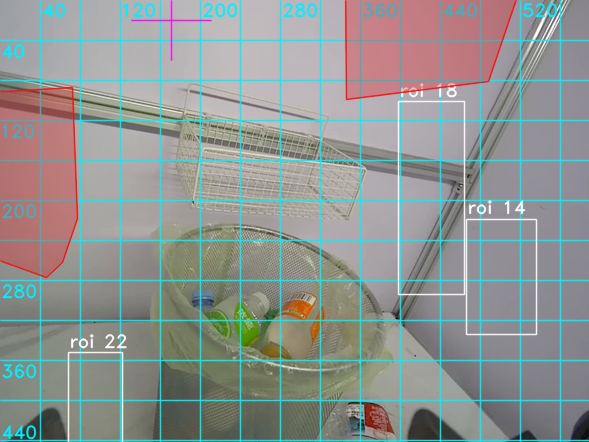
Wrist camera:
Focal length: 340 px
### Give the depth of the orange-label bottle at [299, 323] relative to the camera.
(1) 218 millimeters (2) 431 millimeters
2

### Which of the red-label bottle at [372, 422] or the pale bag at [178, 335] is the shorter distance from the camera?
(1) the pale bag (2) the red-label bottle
1

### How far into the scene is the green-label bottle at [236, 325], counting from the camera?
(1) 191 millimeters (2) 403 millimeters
2

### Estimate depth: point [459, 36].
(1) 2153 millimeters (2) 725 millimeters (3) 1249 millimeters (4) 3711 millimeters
2

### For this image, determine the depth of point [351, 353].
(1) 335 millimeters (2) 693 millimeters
1

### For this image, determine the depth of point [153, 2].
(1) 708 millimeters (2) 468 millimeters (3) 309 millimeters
2

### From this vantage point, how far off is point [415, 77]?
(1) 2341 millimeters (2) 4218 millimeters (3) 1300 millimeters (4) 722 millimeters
4

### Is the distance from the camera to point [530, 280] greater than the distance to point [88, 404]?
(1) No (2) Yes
2

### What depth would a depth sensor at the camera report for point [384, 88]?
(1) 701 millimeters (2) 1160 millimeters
1

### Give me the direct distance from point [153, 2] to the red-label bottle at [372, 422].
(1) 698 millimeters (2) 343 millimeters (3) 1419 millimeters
1

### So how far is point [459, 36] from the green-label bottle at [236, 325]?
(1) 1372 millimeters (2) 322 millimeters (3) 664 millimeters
3

